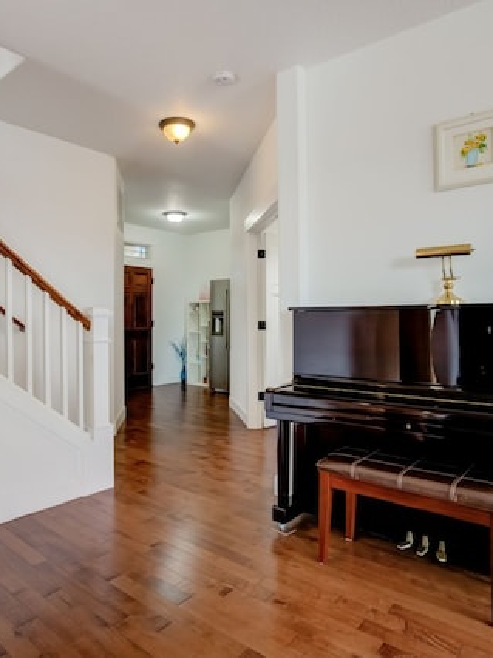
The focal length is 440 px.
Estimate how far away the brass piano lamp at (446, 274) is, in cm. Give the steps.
Edge pixels: (444, 244), (444, 305)
Real span ≈ 29.7 cm
Apparent span = 305 − 244 = 61 px
Depth = focal length × real span ÷ apparent span = 440 × 29.7 ÷ 61 = 214.2 cm
